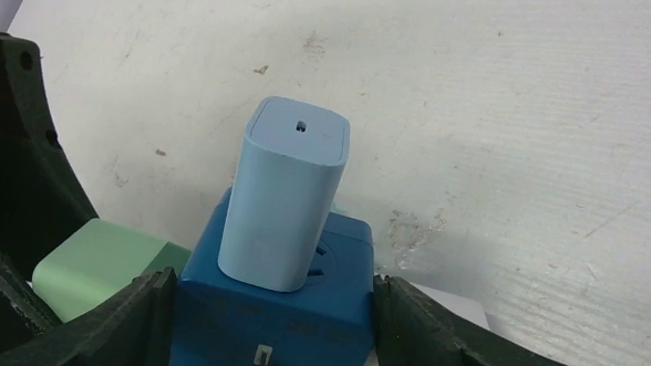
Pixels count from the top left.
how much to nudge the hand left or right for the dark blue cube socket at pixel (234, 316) left 0.011 m
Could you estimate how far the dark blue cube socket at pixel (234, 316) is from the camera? 0.135 m
